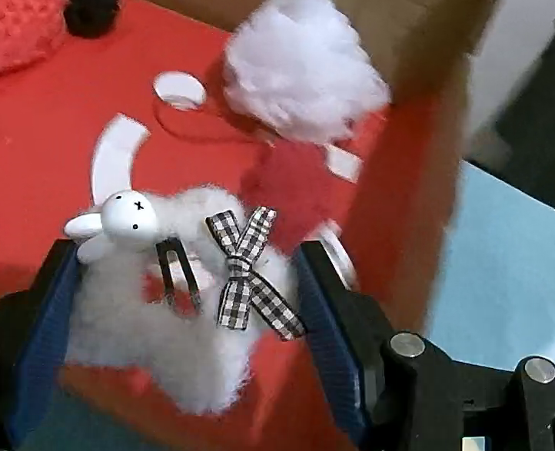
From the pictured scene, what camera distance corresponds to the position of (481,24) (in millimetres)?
234

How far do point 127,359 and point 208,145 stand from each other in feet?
0.580

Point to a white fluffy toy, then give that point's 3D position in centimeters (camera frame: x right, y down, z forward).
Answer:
(158, 325), at (-2.6, 2.3, 10.4)

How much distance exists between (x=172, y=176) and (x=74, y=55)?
118mm

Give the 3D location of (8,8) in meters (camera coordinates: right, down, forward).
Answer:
(-0.161, -0.127, 0.230)

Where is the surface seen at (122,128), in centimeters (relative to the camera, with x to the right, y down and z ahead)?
(-8.6, -5.3, 25.0)

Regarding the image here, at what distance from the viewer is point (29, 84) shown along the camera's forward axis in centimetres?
25.2

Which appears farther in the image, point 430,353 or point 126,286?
point 126,286

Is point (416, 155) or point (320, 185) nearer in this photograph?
point (320, 185)

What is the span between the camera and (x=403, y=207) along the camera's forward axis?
9.47 inches

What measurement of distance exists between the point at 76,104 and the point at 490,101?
3.912 feet

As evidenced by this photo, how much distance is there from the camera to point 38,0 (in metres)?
0.238

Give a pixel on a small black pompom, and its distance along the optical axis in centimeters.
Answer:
[91,6], 27.3 centimeters

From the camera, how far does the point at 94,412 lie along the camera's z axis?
17.4 cm

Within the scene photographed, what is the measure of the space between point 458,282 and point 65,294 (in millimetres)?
221

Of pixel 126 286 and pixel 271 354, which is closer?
pixel 126 286

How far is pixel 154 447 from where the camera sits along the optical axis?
0.571ft

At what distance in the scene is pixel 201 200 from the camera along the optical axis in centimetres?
12.0

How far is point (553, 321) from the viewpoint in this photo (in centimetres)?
25.9
